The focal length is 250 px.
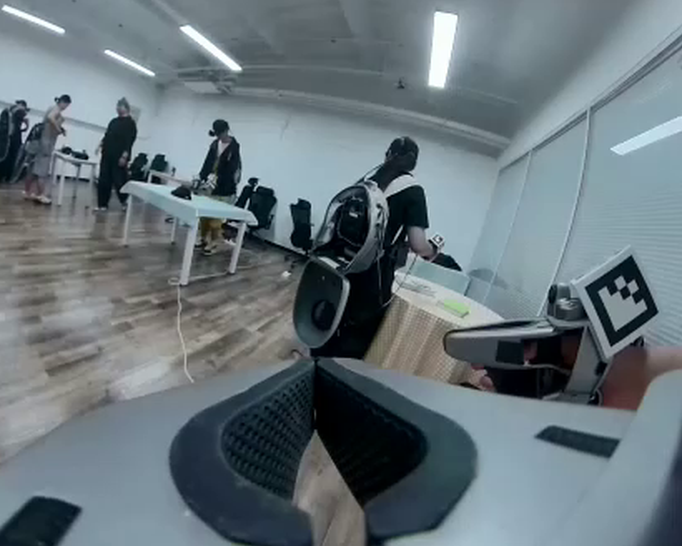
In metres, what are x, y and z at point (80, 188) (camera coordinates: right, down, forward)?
(-5.769, -1.683, 3.705)

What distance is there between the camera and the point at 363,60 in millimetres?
3593

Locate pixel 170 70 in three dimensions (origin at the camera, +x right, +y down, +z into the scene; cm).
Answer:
(-381.3, -450.6, 381.4)

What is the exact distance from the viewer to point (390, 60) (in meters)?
3.421

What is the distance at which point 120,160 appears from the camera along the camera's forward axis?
9.556 feet

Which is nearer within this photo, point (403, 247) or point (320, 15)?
point (403, 247)

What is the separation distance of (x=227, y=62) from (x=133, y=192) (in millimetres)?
2761

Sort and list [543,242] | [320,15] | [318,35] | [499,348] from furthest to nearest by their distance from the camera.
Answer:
1. [318,35]
2. [320,15]
3. [543,242]
4. [499,348]

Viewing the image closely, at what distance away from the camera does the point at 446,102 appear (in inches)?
138.60

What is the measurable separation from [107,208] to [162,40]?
146.95 inches

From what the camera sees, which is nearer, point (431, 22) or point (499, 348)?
point (499, 348)

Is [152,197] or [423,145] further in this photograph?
[423,145]

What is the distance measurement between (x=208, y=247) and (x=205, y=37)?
3078 millimetres

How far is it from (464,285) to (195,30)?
5.225 meters

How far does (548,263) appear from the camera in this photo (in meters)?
1.663

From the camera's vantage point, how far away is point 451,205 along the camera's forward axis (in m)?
3.866

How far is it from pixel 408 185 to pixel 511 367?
1.107 m

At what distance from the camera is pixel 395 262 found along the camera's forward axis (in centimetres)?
127.0

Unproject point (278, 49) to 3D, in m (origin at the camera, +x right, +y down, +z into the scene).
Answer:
(-1.097, -4.189, 3.535)

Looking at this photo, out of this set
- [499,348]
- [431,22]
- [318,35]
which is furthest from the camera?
[318,35]

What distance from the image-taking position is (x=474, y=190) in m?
3.733

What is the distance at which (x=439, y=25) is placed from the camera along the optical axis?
5.082ft

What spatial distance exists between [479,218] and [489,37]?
262.6 cm
